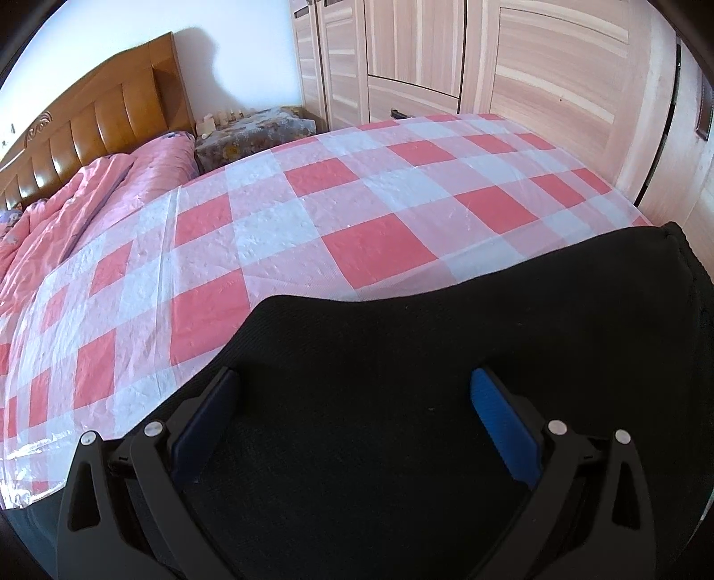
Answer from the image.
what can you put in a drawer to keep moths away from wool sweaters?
cedar blocks or lavender sachets
Find the depth of the checked cover at column 313, row 214.
20.7 centimetres
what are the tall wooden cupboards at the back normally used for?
storing clothes and other things
How much distance separates the camera from the point at column 383, row 387?
10.3 centimetres
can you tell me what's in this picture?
a gripper is held over black fabric lying on a pink and white checked sheet, with a wooden headboard, pink bedding and pale wooden cupboard doors behind.
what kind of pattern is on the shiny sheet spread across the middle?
pink and white checks
